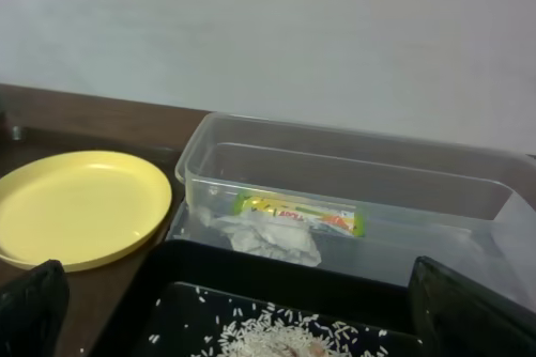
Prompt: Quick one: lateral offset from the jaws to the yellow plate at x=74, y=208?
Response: Left 16.6 cm

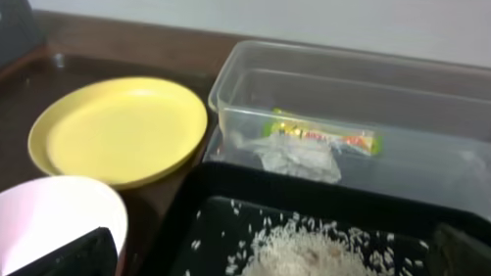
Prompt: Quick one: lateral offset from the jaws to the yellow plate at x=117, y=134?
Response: Left 17.3 cm

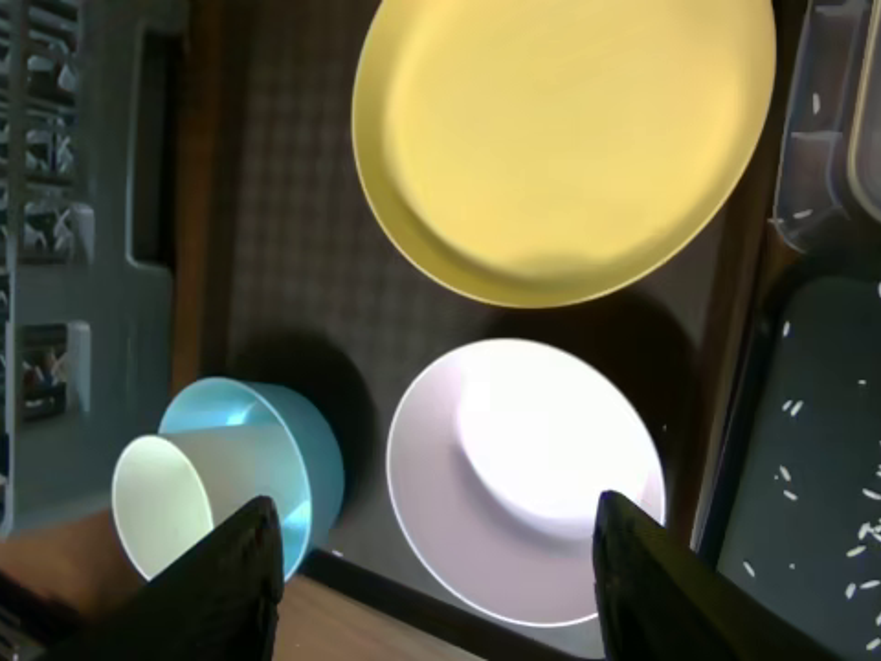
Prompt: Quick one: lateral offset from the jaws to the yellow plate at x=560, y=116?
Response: Right 5.9 cm

